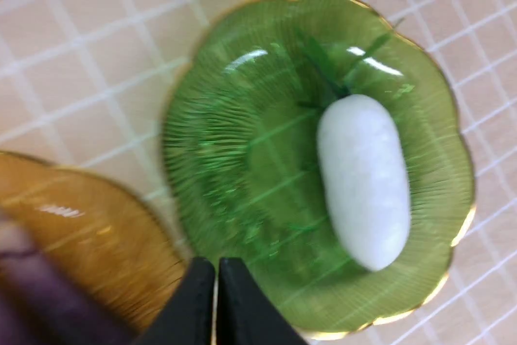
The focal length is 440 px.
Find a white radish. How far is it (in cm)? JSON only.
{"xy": [364, 178], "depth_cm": 28.3}
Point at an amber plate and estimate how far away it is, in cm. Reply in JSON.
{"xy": [89, 214], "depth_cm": 26.4}
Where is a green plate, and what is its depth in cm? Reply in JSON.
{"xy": [225, 160], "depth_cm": 30.2}
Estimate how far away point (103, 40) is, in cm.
29.5
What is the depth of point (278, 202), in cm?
31.6
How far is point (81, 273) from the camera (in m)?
0.266
